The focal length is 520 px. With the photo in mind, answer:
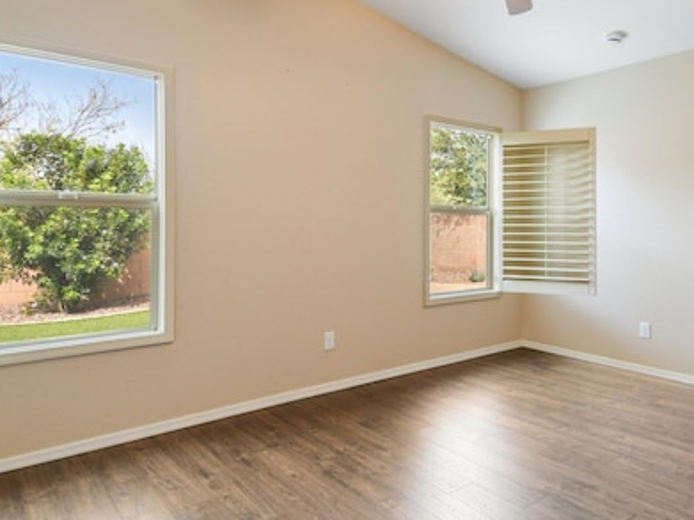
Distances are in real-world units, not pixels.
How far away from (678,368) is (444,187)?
2.39 m

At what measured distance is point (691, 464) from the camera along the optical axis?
251 cm

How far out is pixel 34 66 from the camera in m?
2.98

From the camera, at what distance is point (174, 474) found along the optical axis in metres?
2.83

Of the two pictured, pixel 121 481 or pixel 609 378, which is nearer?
pixel 121 481

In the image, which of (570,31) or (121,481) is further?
(570,31)

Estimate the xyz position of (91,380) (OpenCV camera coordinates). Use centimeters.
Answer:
(-136, 64, 317)

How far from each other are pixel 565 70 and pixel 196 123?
306 cm

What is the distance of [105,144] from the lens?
317cm

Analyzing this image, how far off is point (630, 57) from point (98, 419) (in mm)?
4408

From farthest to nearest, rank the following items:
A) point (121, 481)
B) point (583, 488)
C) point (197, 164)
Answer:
point (197, 164) > point (121, 481) > point (583, 488)

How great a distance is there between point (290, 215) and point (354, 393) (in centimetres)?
136

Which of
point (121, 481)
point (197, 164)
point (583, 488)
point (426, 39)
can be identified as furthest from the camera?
point (426, 39)

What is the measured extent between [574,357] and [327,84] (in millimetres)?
3170

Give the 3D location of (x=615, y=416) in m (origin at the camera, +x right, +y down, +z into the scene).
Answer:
(1.71, 1.00, 3.18)

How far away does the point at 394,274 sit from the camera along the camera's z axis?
418cm

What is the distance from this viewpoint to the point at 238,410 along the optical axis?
3.59 metres

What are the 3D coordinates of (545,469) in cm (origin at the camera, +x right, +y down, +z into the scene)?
(101, 105, 258)

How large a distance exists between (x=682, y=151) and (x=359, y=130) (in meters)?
2.51

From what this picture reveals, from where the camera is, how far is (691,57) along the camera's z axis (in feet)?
11.5

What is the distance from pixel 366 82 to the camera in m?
3.92

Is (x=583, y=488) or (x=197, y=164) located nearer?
(x=583, y=488)

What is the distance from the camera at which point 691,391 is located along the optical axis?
3550 millimetres
